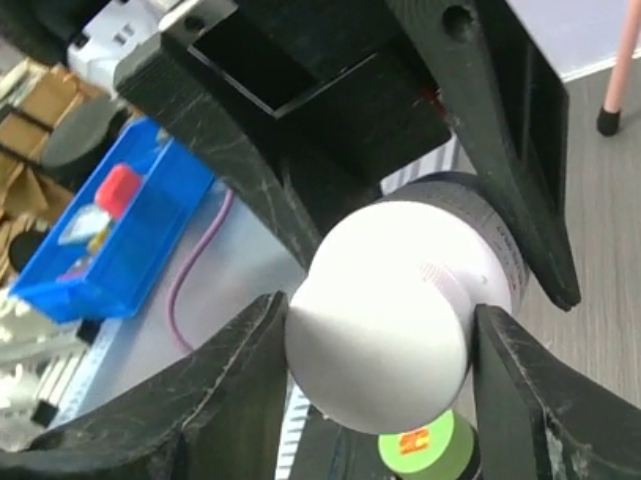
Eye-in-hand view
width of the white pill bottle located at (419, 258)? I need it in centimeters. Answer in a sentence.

The white pill bottle located at (419, 258) is approximately 3.9 centimeters in width.

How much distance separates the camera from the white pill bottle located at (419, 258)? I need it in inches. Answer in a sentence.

Seen from the camera, the white pill bottle located at (419, 258) lies at a depth of 5.5 inches.

